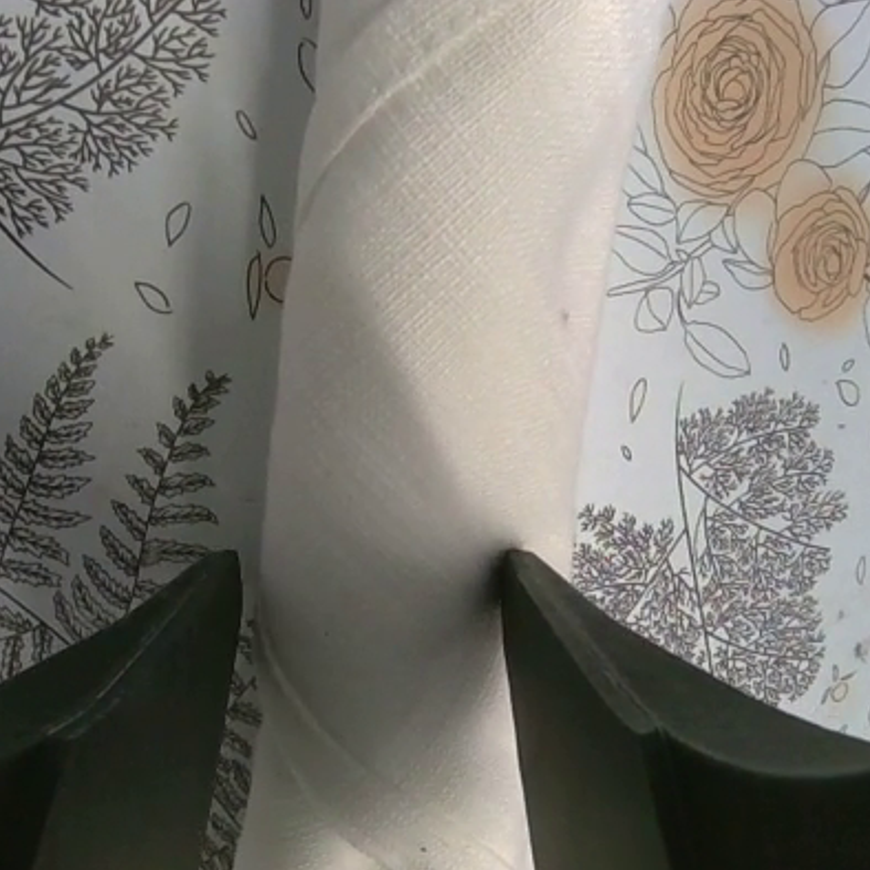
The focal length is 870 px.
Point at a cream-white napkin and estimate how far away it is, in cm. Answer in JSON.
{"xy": [486, 47], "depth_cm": 12.2}
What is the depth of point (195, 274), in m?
0.138
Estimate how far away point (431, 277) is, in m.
0.127
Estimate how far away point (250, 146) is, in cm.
13.5
